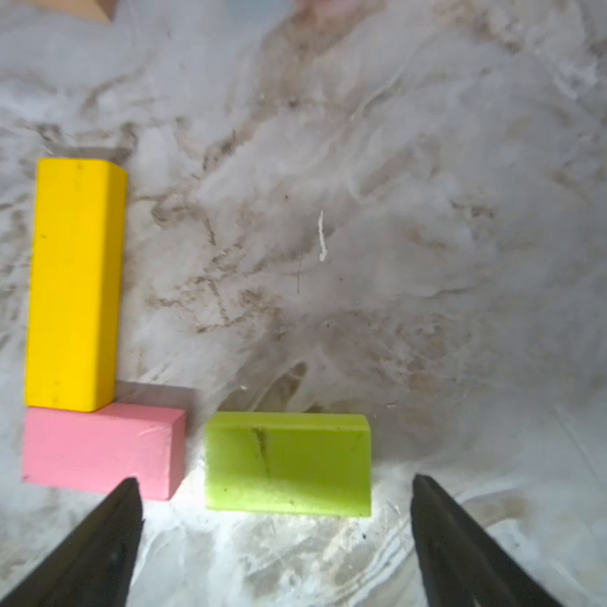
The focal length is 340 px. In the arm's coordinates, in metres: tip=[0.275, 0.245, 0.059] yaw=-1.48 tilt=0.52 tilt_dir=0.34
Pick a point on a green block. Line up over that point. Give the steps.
Green block: at (286, 461)
Spot straight below the gripper: (290, 457)
Offset right in the image ≈ -0.001 m
Offset up in the image ≈ -0.002 m
Image right, in the arm's axes = (cos(yaw), sin(yaw)) = (cos(-1.48), sin(-1.48)) = (0.091, -0.996)
Image up, in the arm's axes = (-sin(yaw), cos(yaw)) = (0.996, 0.091)
Move = offset right × image right + offset up × image up = -0.001 × (0.091, -0.996) + (-0.002) × (0.996, 0.091) = (-0.002, 0.001) m
Goal = tip + move = (0.275, 0.245) + (-0.002, 0.001) = (0.273, 0.246) m
Length of the move = √((-0.002)² + 0.001²) = 0.002 m
Lined up already (within 0.02 m)? 0.002 < 0.02, so yes
